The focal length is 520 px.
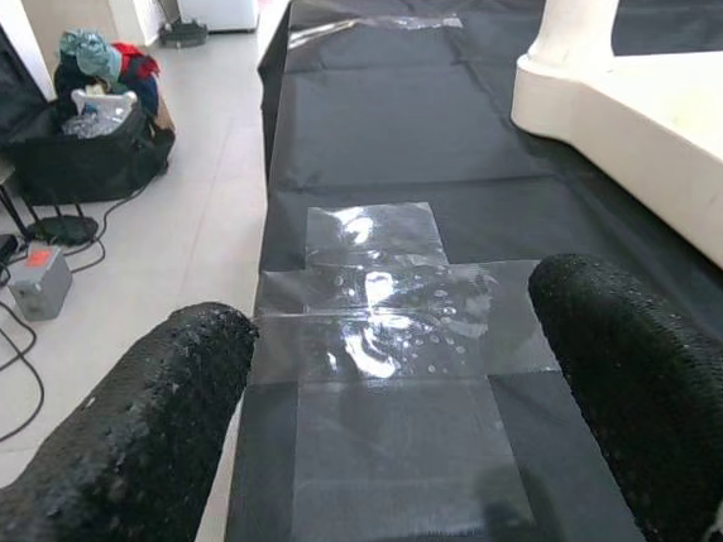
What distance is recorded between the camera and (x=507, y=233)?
0.235m

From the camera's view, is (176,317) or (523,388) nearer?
(176,317)

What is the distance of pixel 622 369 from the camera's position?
2.87 inches

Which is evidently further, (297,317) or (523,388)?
(297,317)

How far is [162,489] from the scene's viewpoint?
2.62 inches

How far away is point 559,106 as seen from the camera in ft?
1.006

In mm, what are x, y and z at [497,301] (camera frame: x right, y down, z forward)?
(52, 12, 197)

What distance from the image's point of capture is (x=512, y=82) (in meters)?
0.405

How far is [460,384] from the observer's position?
6.48 inches

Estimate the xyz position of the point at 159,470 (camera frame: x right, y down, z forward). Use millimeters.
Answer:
(-26, 25, 66)

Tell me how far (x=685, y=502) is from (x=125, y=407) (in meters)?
0.069

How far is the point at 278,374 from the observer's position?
6.77 inches

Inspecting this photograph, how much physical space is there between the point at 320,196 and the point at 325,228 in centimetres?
3.3

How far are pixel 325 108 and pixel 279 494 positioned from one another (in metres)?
0.296

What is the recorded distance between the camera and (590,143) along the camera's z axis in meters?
0.289

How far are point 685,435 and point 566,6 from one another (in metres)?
0.296

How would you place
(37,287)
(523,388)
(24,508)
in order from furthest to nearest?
(37,287) > (523,388) > (24,508)

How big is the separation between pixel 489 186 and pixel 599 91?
0.260 feet

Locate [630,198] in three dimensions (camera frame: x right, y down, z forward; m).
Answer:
(0.135, -0.036, 0.258)

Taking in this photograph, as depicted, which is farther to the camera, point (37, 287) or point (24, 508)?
point (37, 287)

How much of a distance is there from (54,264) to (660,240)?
57.95 inches

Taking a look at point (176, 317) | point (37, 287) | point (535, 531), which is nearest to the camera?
point (176, 317)

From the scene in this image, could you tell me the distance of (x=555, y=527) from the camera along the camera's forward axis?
0.413 feet
